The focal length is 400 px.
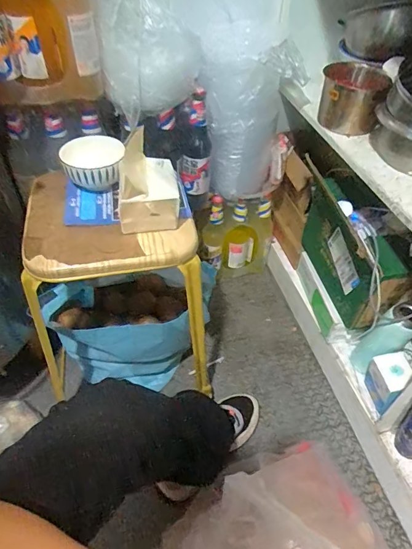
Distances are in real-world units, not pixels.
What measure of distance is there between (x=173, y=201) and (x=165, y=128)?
265mm

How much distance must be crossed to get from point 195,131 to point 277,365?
59.5 cm

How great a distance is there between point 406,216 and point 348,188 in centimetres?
23.7

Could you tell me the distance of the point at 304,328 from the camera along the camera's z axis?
1.04m

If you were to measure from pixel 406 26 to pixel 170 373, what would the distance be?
0.90 metres

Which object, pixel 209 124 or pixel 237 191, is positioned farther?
pixel 237 191

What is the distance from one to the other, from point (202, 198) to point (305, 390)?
1.777 feet

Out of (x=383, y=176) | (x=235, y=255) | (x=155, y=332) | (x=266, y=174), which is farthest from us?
(x=235, y=255)

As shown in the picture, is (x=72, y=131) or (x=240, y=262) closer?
(x=72, y=131)

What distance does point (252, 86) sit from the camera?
822 mm

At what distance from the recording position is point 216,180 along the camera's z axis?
1002mm

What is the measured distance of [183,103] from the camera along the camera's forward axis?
0.78m

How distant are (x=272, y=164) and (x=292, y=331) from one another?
0.45m

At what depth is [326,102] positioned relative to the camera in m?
0.80

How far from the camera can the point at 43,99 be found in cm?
70.8

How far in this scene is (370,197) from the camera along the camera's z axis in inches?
32.95

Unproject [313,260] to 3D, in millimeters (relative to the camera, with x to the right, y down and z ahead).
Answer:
(265, -36, 982)

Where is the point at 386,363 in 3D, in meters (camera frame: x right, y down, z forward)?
(0.353, 0.175, 0.779)

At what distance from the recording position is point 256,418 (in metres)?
0.88

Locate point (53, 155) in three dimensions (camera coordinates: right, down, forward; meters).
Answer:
(-0.315, -0.246, 0.822)

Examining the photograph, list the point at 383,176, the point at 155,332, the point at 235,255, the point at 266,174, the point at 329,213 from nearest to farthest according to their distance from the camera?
1. the point at 383,176
2. the point at 155,332
3. the point at 329,213
4. the point at 266,174
5. the point at 235,255

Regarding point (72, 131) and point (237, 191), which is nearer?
point (72, 131)

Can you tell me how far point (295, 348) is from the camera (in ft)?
3.43
